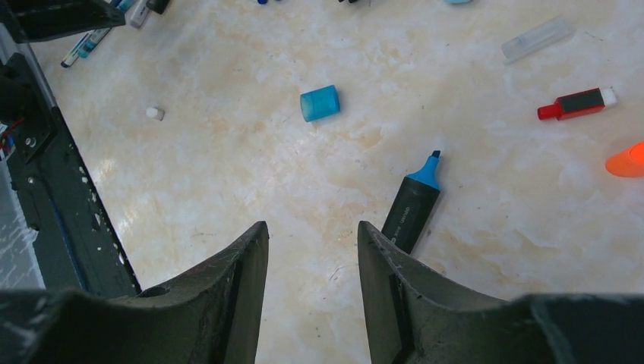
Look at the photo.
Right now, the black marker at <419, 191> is 4.4 inches from the gripper tips.
